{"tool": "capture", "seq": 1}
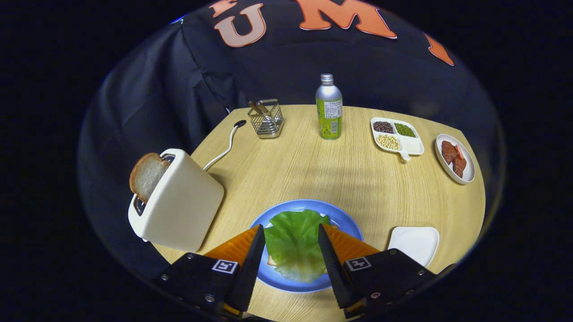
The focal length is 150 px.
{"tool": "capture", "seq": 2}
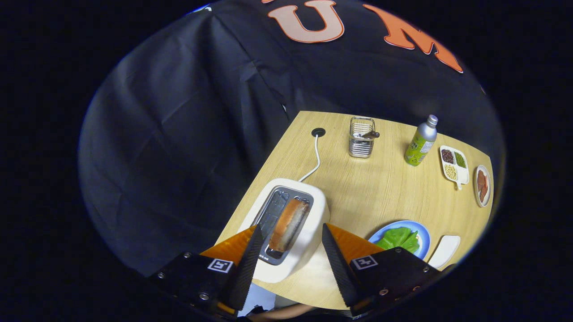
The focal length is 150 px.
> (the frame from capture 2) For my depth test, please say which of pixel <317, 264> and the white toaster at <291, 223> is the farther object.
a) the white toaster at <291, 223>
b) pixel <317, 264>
b
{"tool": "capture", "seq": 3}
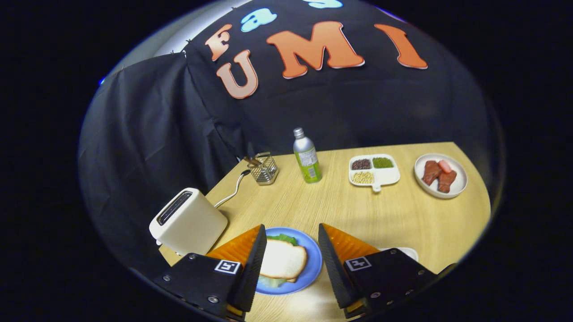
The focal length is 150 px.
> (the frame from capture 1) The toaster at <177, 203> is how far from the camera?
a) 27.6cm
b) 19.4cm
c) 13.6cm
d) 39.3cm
b
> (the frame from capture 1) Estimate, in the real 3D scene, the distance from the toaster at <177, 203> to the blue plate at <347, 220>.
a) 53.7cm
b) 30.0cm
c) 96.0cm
b
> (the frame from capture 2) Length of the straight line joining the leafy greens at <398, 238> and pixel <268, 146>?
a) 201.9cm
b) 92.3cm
b
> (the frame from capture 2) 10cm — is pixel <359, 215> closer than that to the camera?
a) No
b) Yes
a
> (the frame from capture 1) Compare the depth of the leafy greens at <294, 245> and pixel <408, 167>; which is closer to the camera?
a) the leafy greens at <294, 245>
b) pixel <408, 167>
a
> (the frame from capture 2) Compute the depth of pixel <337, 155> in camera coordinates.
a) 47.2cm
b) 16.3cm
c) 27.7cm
a
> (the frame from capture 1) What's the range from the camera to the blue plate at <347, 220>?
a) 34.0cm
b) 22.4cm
b
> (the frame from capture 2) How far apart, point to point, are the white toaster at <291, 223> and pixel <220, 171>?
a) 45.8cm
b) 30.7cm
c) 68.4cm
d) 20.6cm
c
